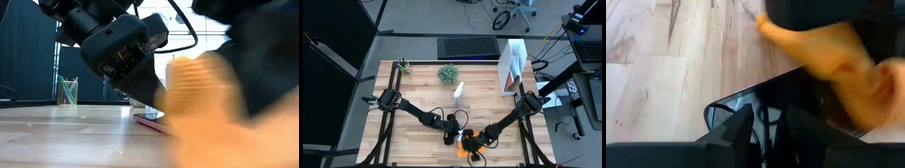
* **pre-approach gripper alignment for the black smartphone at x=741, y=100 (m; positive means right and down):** [-0.02, 0.00]
